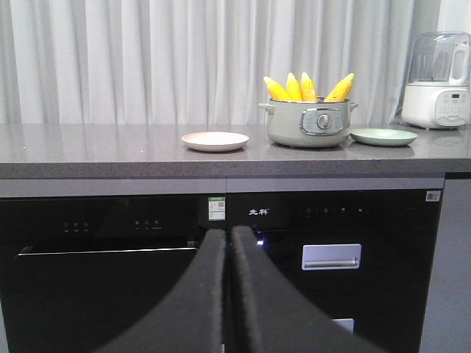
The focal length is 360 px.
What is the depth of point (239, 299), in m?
0.094
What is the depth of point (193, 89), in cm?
147.1
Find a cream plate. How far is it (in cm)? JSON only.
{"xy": [213, 145], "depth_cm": 96.4}
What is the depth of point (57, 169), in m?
0.874
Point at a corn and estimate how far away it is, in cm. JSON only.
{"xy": [278, 93], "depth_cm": 108.5}
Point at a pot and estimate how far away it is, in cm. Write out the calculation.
Pixel: (298, 124)
Edge pixels: (267, 122), (349, 122)
Apparent size = 349 - 267 = 82 px
Real size ~ 22.9 cm
Distance = focal length * real size / apparent size = 360 * 22.9 / 82 = 100.5 cm
